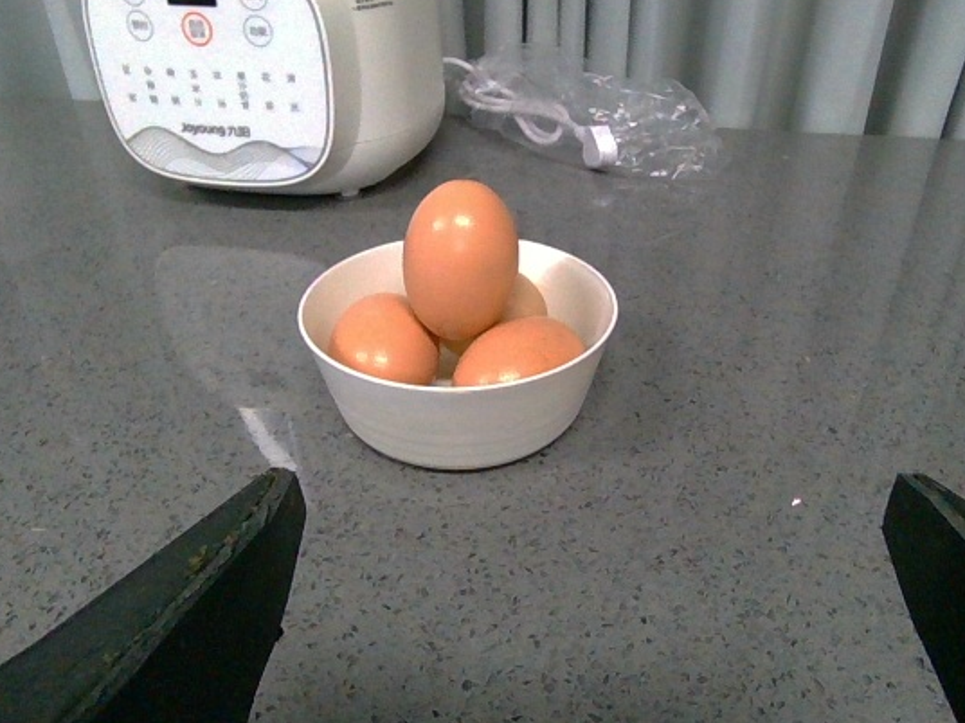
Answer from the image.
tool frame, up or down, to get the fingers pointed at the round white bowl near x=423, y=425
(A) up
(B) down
B
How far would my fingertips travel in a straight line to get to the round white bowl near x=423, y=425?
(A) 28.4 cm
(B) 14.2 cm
B
